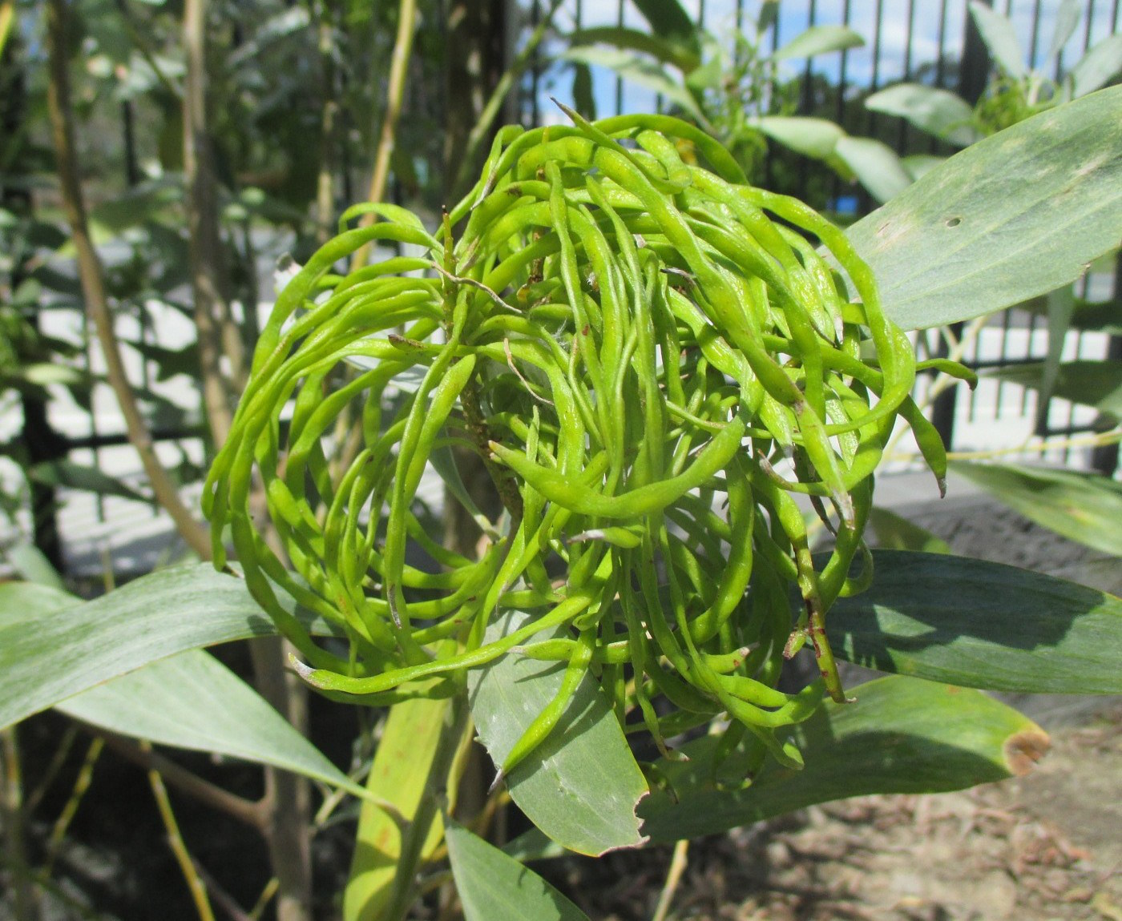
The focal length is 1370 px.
Please tell me whether the broad green leaf seen at (x=852, y=756) or point (x=589, y=750) is farther from the camera. Answer in a sentence.
Of the broad green leaf seen at (x=852, y=756) and point (x=589, y=750), the one farther from the camera is the broad green leaf seen at (x=852, y=756).
How far is point (x=491, y=192) from me, looking through this camera? Answer in a sentence.
The distance between the camera and point (x=491, y=192) comes out to 0.162 m.
Give me the direct distance from point (x=589, y=750) to the broad green leaf seen at (x=852, y=756). Answer in a sentence.
A straight line from point (x=589, y=750) to the broad green leaf seen at (x=852, y=756) would be 0.066 m long.
How far are point (x=491, y=192) and point (x=122, y=714) from each other? Answer in a sentence.
A string stretched from point (x=491, y=192) to point (x=122, y=714) would measure 0.114 m.
